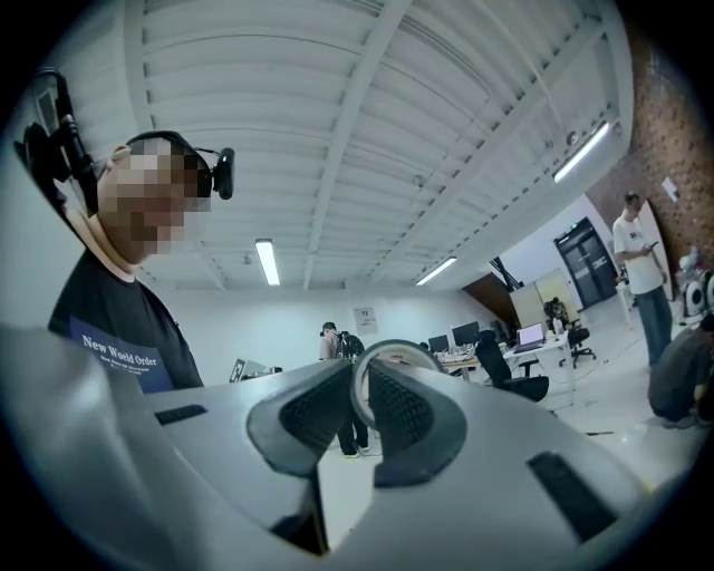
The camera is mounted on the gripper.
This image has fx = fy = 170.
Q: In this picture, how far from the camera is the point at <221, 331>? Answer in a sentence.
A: The distance between the lens and the point at <221, 331> is 261cm.
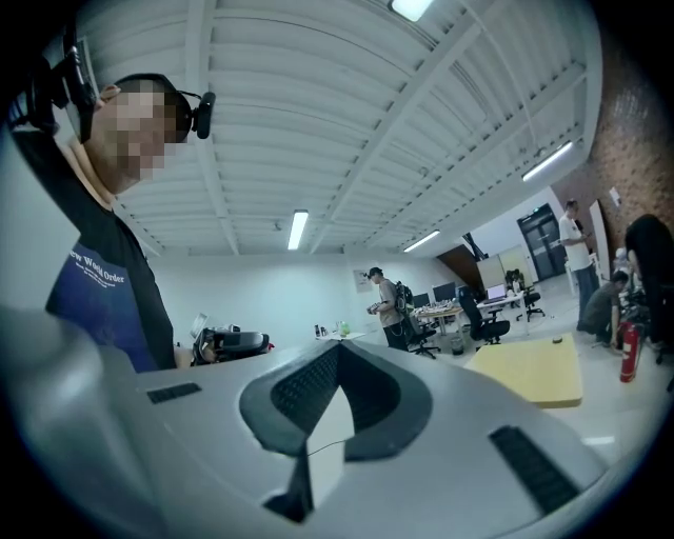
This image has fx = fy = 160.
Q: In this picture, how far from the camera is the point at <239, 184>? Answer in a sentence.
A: The distance between the lens and the point at <239, 184> is 175cm.
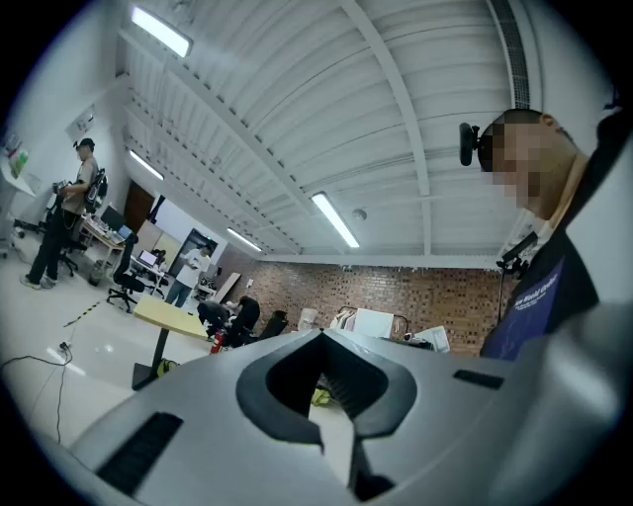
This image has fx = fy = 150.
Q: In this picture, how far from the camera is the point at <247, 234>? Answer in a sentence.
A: The distance between the lens and the point at <247, 234> is 455cm.
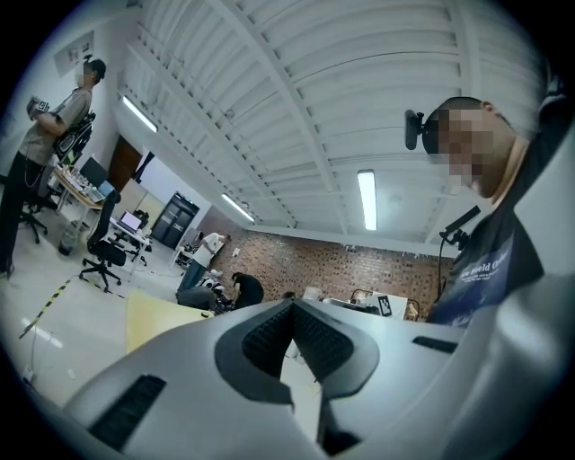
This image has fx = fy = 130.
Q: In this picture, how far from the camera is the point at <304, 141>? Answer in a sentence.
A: The distance between the lens and the point at <304, 141> is 162cm.
